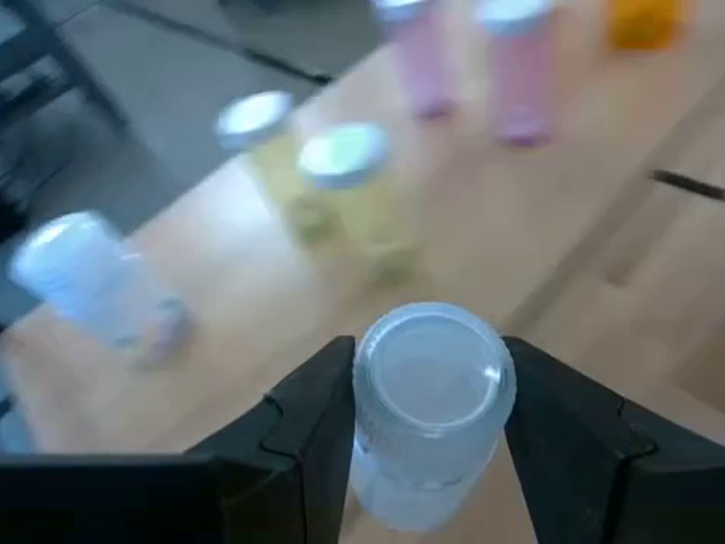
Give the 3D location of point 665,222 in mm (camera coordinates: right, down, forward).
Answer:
(222, -36, 344)

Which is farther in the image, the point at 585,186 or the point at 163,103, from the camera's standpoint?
the point at 163,103

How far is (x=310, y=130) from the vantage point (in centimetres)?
28.9

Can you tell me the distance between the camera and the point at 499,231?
0.20 m

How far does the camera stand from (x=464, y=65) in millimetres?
283

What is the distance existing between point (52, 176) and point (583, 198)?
9.079ft

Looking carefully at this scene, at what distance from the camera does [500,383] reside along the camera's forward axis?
0.301ft

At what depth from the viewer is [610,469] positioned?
2.38 inches

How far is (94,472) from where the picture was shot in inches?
1.37

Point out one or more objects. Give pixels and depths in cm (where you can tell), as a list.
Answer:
- bluish-clear bottle (431, 396)
- shelf (570, 225): 18.9 cm

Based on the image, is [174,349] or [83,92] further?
[83,92]

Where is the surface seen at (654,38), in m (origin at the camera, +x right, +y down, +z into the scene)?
(0.148, -0.118, 0.237)

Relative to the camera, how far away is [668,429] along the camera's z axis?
0.06 meters

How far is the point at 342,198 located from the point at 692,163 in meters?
0.34

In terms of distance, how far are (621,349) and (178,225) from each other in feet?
0.90

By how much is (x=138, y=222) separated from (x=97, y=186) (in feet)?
1.47

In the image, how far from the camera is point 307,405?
7.2cm

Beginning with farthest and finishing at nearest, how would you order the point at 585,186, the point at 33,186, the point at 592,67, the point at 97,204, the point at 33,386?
the point at 33,186 → the point at 97,204 → the point at 592,67 → the point at 33,386 → the point at 585,186
